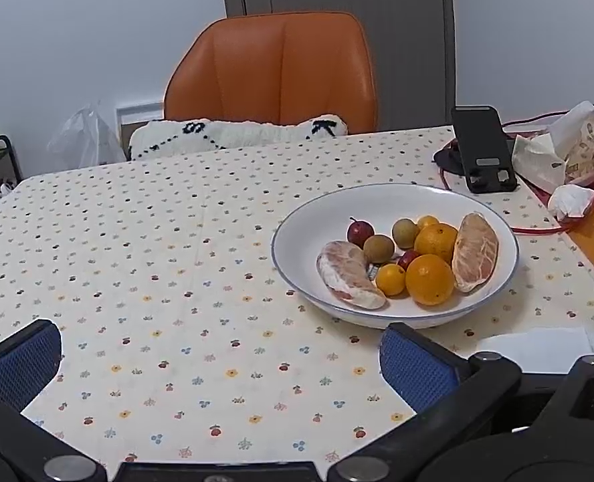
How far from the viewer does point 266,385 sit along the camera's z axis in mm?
330

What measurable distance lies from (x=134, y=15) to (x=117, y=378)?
5.618ft

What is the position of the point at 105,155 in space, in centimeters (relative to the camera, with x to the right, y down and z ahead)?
(-69.9, -31.3, 171.9)

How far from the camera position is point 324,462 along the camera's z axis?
273mm

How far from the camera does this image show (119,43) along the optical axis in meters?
1.73

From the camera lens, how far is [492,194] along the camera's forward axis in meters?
0.54

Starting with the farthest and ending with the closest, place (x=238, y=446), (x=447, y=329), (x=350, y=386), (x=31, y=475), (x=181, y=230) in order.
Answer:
(x=181, y=230), (x=447, y=329), (x=350, y=386), (x=238, y=446), (x=31, y=475)

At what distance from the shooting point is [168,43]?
174.8 centimetres

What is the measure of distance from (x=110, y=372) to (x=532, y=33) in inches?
54.86

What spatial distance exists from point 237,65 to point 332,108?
0.24 m

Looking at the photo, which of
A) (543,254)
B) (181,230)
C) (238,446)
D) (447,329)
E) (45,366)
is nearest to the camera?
(45,366)

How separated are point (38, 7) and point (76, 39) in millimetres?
213

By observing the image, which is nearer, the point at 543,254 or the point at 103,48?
the point at 543,254

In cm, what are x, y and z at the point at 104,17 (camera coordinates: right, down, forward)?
(-71.7, -85.6, 166.5)

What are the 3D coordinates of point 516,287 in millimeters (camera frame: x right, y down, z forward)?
(188, 41, 395)

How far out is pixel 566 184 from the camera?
19.94 inches

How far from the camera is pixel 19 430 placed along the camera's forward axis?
6.0 cm

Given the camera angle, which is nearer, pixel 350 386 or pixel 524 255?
pixel 350 386

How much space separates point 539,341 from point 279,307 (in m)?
0.21

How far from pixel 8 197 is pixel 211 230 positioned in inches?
14.18

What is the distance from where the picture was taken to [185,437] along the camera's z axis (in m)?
0.29

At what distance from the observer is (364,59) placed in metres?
0.88
